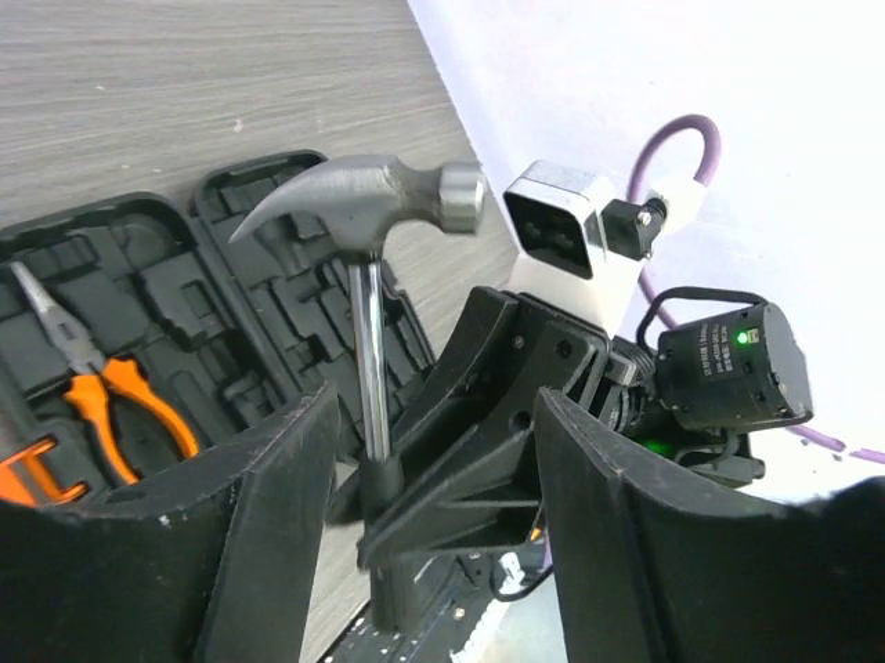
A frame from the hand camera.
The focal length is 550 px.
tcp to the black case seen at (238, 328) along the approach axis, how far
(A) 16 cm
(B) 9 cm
A
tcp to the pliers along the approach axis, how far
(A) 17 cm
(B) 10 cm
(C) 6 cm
B
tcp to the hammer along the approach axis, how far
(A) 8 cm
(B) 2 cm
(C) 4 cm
C
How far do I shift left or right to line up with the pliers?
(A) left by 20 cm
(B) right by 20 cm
A
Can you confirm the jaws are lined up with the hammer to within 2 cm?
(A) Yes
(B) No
B
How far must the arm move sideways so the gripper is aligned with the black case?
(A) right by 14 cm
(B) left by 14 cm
B
